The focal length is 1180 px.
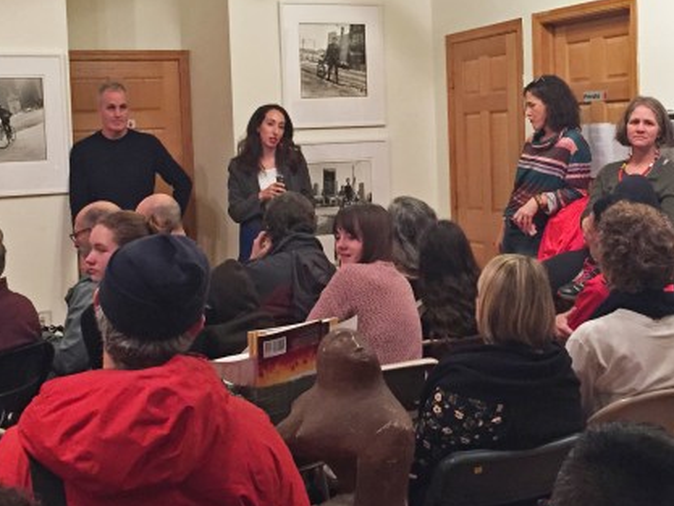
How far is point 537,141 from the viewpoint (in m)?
6.17

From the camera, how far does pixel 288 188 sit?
694 centimetres

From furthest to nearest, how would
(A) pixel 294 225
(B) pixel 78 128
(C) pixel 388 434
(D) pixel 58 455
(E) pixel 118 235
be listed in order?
(B) pixel 78 128
(A) pixel 294 225
(E) pixel 118 235
(C) pixel 388 434
(D) pixel 58 455

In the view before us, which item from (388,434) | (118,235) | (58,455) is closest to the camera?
(58,455)

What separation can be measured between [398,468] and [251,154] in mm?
4481

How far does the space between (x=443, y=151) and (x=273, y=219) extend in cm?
356

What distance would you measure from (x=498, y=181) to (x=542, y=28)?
1084mm

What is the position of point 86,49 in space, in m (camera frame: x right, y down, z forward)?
(-1.65, -1.34, 7.93)

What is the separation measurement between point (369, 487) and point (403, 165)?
570 cm

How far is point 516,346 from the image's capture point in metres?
2.96

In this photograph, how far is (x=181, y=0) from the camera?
8167 millimetres

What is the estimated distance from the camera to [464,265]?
13.6ft

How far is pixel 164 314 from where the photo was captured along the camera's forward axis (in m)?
2.08

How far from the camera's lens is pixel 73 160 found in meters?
7.16

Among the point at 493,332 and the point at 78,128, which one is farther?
the point at 78,128

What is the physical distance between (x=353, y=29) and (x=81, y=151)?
201cm

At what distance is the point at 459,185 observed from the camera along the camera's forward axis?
798 centimetres

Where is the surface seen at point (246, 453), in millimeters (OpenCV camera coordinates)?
(-158, 351, 2061)

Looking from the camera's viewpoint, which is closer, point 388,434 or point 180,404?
point 180,404

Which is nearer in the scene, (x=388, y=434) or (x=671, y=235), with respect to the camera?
(x=388, y=434)

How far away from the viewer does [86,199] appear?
7.15m

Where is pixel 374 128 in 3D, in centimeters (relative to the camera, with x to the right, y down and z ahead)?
(25, -84, 801)

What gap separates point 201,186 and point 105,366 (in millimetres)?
6112
